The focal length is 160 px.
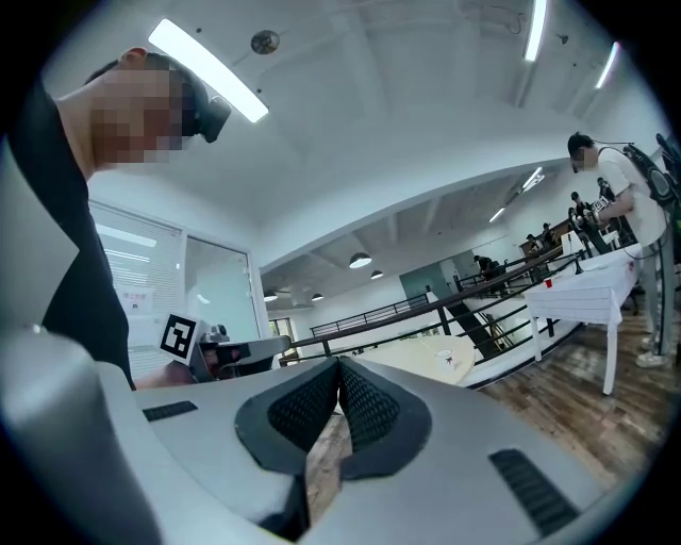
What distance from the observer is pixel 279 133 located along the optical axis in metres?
1.597

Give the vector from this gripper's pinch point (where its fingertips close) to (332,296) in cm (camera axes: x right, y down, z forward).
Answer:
(-41.8, 97.5, 741.8)

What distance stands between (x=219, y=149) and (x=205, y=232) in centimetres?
116.0

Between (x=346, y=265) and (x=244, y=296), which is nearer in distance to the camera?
(x=244, y=296)

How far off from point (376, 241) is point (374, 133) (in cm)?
432.3

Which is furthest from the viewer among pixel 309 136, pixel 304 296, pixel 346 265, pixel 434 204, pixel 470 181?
pixel 346 265

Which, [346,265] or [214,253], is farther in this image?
[346,265]

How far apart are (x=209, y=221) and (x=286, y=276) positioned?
4.457 m

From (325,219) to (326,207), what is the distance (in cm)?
18.3

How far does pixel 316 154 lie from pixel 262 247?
63.80 inches

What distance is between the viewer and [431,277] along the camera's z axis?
6522mm

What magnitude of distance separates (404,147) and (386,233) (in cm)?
407.0

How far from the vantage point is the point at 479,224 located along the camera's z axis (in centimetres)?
570.4

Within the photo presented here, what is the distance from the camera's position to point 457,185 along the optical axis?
4.795 feet

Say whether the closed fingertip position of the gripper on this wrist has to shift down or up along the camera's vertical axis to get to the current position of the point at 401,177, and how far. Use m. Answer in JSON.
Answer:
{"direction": "up", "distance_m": 1.187}

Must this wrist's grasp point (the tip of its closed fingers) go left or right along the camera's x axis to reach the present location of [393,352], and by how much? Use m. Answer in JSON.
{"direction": "right", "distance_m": 0.384}

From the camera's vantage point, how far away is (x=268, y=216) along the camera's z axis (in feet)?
7.410

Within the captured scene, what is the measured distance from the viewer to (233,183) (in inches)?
78.01

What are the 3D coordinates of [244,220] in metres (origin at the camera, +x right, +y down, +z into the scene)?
(-1.398, -0.775, 2.039)

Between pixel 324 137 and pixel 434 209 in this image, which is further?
pixel 434 209

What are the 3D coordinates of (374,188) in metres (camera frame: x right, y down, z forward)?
(0.380, -1.005, 1.727)

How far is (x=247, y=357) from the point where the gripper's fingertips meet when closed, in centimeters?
16.0

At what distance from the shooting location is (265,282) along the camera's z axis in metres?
5.189

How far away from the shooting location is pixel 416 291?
6.642 m

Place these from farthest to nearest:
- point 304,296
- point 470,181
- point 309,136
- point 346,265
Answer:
point 346,265 > point 304,296 > point 309,136 > point 470,181

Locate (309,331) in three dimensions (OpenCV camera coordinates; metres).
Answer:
(-1.531, 2.689, 7.277)

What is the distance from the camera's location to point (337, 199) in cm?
186.9
